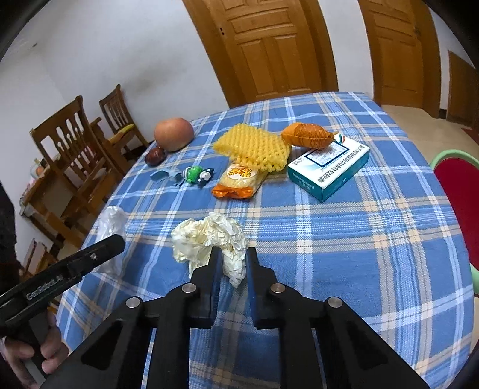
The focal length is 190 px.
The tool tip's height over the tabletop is 2.2cm.
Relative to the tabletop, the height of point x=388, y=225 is 0.0cm.
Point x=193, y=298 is 6.5cm above the tabletop.
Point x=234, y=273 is 1.8cm above the tabletop.
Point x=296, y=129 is 4.5cm above the tabletop.
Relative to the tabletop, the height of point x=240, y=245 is 2.4cm.
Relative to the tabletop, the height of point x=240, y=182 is 1.9cm.
